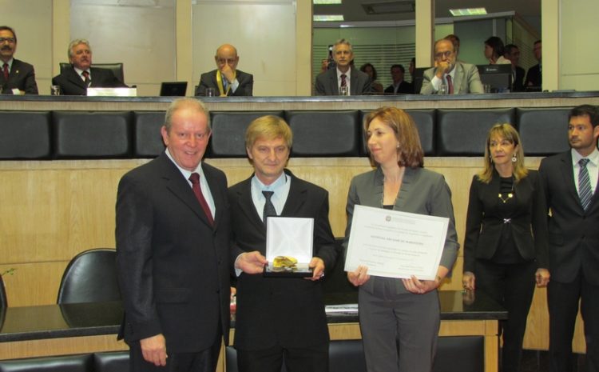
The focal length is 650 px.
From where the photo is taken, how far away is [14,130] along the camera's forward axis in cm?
441

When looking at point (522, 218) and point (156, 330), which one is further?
point (522, 218)

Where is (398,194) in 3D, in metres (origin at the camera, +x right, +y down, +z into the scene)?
(0.39, 0.03, 2.56)

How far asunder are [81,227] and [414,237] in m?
2.84

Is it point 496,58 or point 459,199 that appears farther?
point 496,58

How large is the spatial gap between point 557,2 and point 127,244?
859cm

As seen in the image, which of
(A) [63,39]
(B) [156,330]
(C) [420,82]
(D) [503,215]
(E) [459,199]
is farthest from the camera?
(A) [63,39]

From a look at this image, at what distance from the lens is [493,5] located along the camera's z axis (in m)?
13.2

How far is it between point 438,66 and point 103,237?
10.2ft

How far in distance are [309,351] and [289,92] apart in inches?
287

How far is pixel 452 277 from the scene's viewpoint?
15.1 feet

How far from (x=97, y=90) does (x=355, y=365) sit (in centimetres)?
314

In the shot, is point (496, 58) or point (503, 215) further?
point (496, 58)

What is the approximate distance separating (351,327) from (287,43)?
7.22 meters

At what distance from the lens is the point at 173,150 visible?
234cm

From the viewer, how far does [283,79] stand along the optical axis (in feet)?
31.4

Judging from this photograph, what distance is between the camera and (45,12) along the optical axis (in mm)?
9062

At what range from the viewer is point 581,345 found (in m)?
4.38

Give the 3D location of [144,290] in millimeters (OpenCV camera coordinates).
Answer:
(-516, 347, 2178)

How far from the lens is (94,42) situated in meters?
9.34

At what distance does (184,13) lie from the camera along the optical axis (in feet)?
30.9

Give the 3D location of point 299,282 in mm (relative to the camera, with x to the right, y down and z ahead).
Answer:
(-2, 376, 2557)

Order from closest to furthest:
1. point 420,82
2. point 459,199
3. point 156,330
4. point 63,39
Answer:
1. point 156,330
2. point 459,199
3. point 420,82
4. point 63,39
